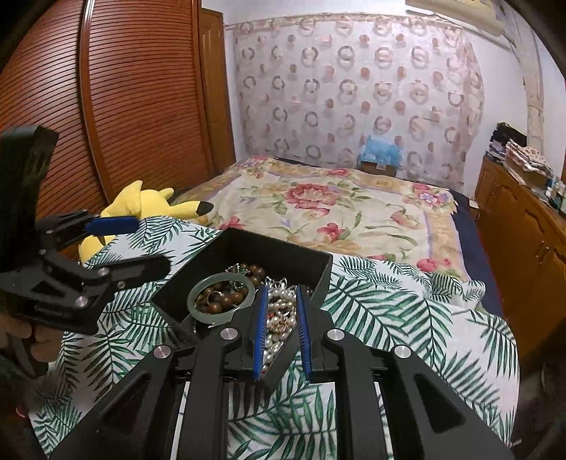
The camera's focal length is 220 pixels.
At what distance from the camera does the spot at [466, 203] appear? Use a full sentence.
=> The spot at [466, 203] lies at roughly 89.9 centimeters from the camera.
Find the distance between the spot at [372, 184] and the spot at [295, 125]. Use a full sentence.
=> Measured in 3D, the distance from the spot at [372, 184] to the spot at [295, 125] is 113.0 centimeters.
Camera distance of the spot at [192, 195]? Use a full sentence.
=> The image puts the spot at [192, 195] at a depth of 98.3 centimeters.
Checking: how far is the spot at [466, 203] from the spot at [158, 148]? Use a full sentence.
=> The real-world distance between the spot at [466, 203] and the spot at [158, 148] is approximately 170.3 centimeters.
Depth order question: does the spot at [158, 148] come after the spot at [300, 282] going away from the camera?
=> Yep
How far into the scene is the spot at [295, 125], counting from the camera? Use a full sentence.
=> The camera sees the spot at [295, 125] at a depth of 185.2 centimeters.
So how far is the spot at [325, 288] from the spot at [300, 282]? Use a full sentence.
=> The actual distance between the spot at [325, 288] and the spot at [300, 282] is close to 3.0 centimeters.
